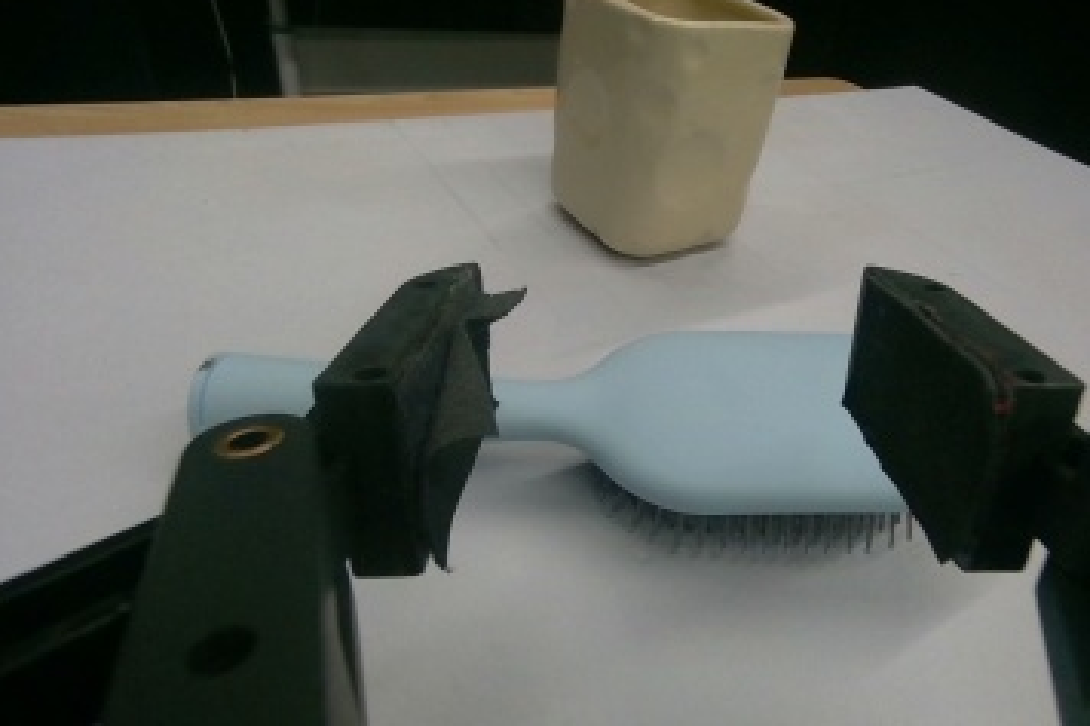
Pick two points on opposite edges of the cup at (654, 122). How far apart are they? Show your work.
Physical size ≈ 9.5 cm
Edge pixels: (555, 116), (763, 129)
Size in the image = sqrt((763 - 555)^2 + (129 - 116)^2) = 208 px
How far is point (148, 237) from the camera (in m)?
0.274
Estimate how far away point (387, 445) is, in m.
0.078
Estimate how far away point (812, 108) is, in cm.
56.3
